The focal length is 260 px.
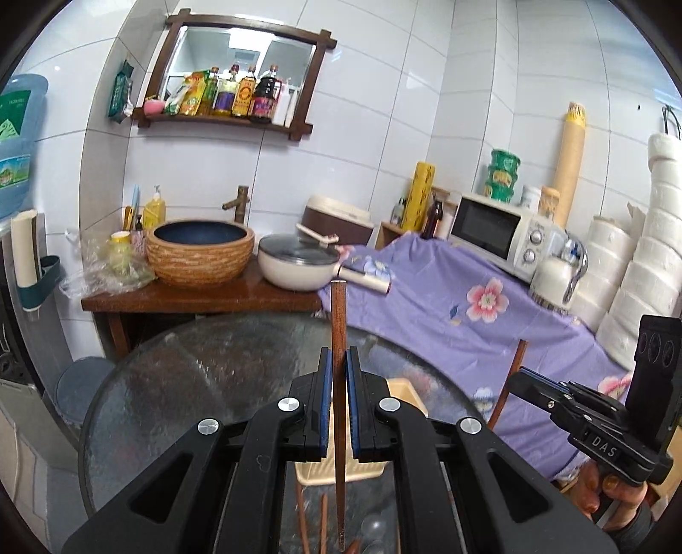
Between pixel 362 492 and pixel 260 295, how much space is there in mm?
620

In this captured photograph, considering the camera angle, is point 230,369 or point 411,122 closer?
point 230,369

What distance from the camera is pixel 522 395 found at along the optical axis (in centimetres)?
14.4

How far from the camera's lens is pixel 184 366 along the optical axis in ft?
1.454

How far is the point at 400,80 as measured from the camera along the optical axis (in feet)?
3.382

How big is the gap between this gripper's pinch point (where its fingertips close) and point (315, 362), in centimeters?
45.9

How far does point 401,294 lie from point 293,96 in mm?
929

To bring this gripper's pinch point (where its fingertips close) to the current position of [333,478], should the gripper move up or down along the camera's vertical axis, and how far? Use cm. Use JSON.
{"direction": "down", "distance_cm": 24.7}

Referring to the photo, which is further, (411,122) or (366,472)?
(411,122)

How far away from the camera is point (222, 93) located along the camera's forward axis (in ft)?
2.326

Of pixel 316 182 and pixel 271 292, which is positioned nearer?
pixel 271 292

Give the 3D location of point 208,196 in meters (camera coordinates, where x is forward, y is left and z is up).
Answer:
(0.951, 0.554, 0.379)

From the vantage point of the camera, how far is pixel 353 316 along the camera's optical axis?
86.4 cm

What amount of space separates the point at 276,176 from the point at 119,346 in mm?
917

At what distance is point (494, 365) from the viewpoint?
0.672 metres

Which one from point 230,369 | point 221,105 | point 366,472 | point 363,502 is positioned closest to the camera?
point 363,502

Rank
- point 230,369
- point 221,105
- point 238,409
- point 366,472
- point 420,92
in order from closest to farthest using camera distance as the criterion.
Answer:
point 366,472, point 238,409, point 230,369, point 221,105, point 420,92

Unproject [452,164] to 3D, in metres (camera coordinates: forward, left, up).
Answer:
(1.150, -0.577, 0.628)

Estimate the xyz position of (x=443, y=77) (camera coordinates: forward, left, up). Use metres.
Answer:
(1.094, -0.610, 1.242)

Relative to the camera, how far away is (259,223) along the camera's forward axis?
43.64 inches

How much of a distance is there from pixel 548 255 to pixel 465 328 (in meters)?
0.405

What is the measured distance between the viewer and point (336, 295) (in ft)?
0.358

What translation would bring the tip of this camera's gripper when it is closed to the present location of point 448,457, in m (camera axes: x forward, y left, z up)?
(-0.066, -0.034, -0.019)

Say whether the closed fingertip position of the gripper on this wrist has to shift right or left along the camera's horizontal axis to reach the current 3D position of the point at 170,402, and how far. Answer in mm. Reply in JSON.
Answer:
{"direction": "left", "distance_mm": 298}

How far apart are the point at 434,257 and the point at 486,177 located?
0.519m

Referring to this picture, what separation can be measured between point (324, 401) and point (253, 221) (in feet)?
3.688

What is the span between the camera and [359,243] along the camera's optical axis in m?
1.096
